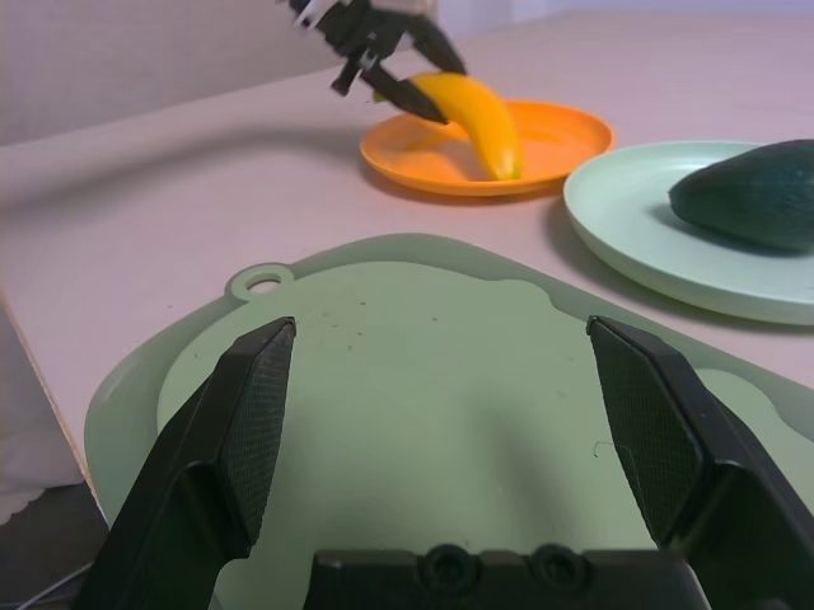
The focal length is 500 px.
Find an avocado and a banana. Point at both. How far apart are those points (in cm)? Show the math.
Avocado: at (753, 197), depth ~ 25.0 cm
Banana: at (471, 104), depth ~ 37.4 cm
Gap in the image plane ~ 15.8 cm
Depth gap = 37.4 - 25.0 = 12.4 cm
Total distance = sqrt(gap in the image plane**2 + depth gap**2) = sqrt(15.8**2 + 12.4**2) = 20.1 cm
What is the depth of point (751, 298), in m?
0.211
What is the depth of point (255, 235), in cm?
34.0
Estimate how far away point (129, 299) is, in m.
0.284
